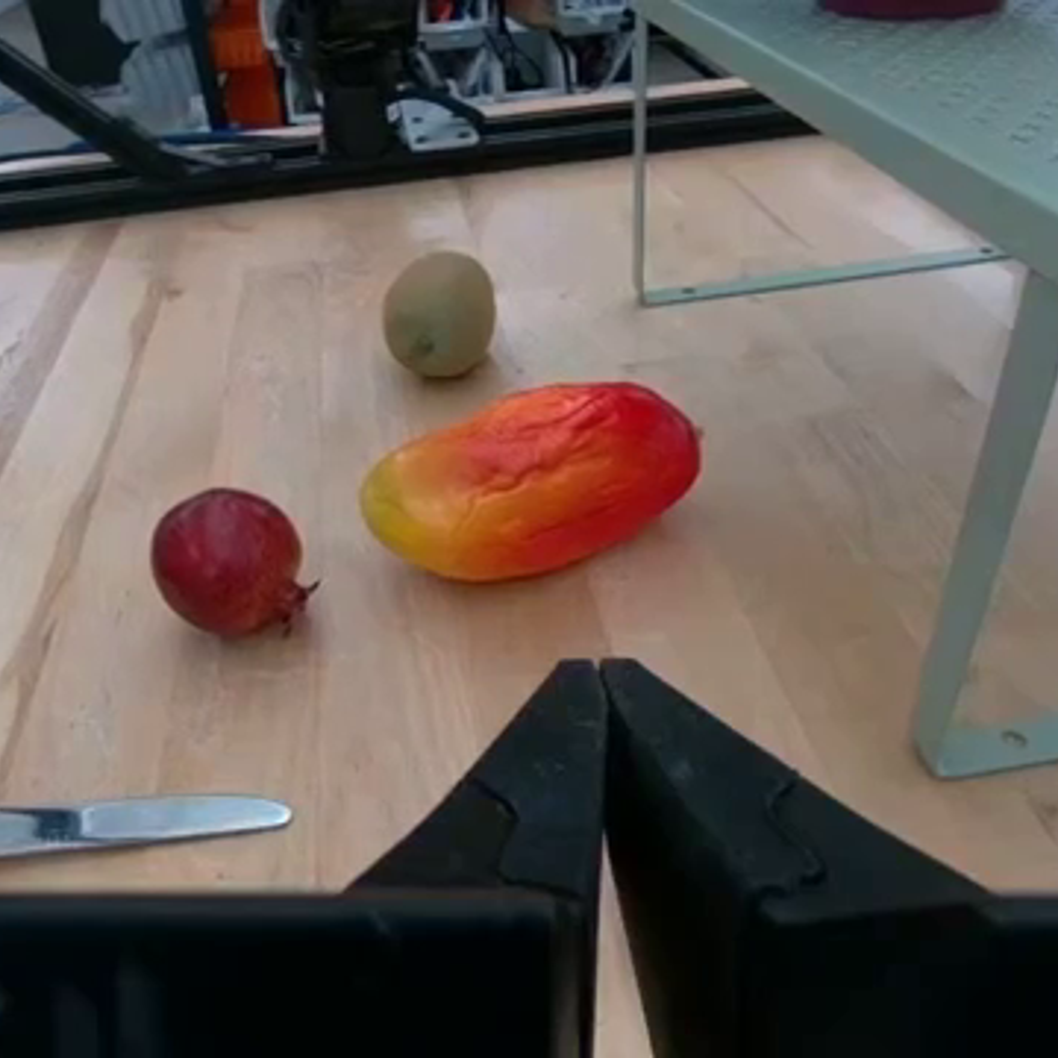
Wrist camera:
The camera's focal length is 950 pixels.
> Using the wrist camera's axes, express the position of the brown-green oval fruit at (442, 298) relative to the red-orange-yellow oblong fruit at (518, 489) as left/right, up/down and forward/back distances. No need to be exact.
Left by 3cm, up by 9cm and forward by 12cm.
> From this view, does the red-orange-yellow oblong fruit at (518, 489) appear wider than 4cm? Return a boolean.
True
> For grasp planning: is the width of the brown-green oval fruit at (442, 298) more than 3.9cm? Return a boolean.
True
